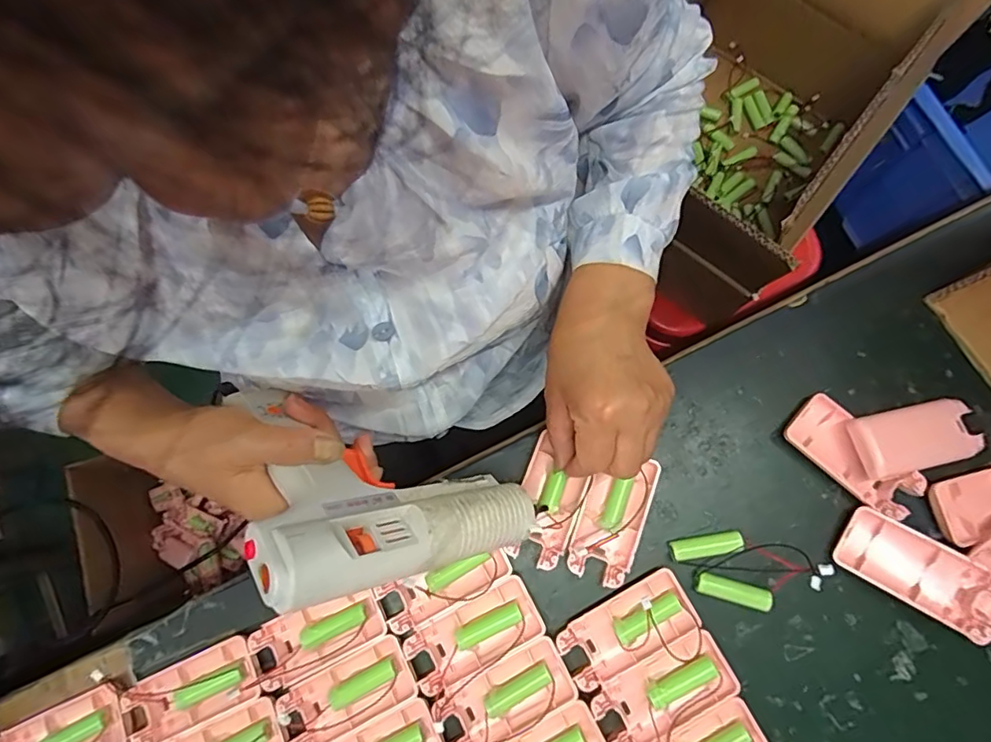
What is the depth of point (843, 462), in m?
0.392
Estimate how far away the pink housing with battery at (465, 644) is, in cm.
38.5
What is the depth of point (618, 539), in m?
0.386
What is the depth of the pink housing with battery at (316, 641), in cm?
39.2
